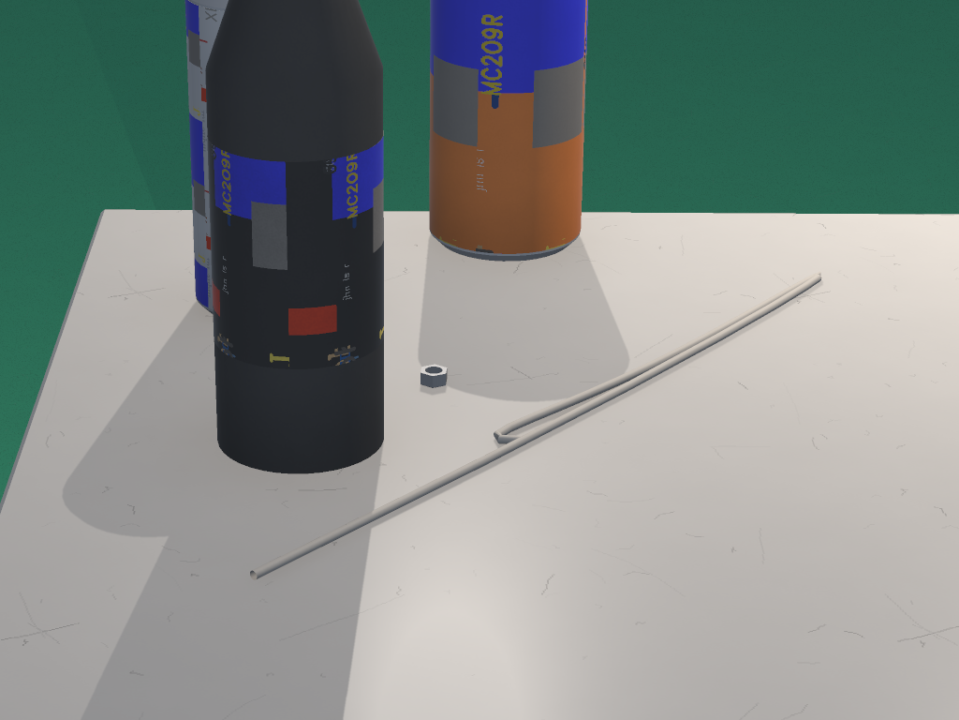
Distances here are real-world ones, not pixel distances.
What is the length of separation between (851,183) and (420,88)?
2.471 ft

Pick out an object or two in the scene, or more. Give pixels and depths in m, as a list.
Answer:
- nut [434, 376]: 0.925 m

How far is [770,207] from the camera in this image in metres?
3.417

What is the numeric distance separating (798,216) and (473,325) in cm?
19.5

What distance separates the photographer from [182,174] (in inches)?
138.12

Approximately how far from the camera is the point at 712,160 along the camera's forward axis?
3.595 meters

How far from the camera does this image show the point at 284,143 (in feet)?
2.658

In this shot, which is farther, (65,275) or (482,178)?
(65,275)

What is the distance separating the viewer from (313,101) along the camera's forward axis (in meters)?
0.805

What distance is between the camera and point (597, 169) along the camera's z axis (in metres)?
3.554

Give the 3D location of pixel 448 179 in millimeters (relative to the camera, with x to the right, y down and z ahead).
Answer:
(-13, -76, 1040)

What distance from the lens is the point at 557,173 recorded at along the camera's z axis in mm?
1035

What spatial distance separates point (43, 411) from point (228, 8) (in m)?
0.178

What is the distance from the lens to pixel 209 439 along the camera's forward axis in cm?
88.4

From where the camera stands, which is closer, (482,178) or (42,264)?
(482,178)

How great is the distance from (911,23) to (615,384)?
3.468 metres

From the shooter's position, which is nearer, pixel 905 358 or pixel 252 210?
pixel 252 210

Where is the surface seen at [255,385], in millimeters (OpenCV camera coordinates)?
(-77, 9, 849)
